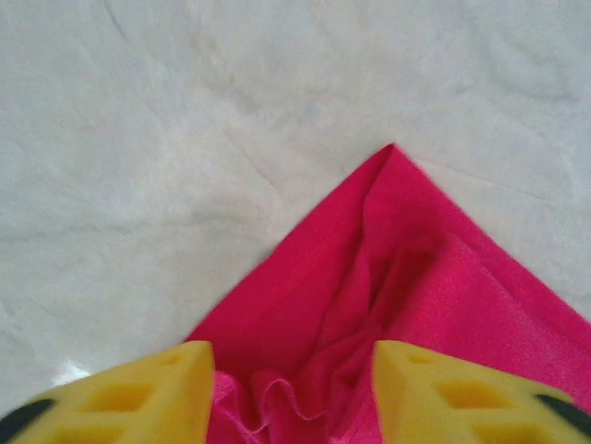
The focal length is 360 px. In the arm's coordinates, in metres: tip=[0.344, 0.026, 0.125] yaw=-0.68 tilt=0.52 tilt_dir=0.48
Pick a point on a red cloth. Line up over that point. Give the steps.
Red cloth: pixel (386, 263)
Where the gripper would land: (249, 293)
Error right in the image ≈ 0.077 m
Error up in the image ≈ 0.015 m
Image right, in the arm's axes = (cos(yaw), sin(yaw)) = (cos(-0.68), sin(-0.68)) = (0.778, -0.629)
Image up, in the arm's axes = (-sin(yaw), cos(yaw)) = (0.629, 0.778)
Move = error right * image right + error up * image up = 0.077 * (0.778, -0.629) + 0.015 * (0.629, 0.778) = (0.069, -0.037) m
Goal = tip + move = (0.344, 0.026) + (0.069, -0.037) = (0.413, -0.011) m
Distance to move = sqrt(0.069^2 + (-0.037)^2) = 0.078 m
Lined up to begin with (within 0.02 m)? 0.078 >= 0.02, so no
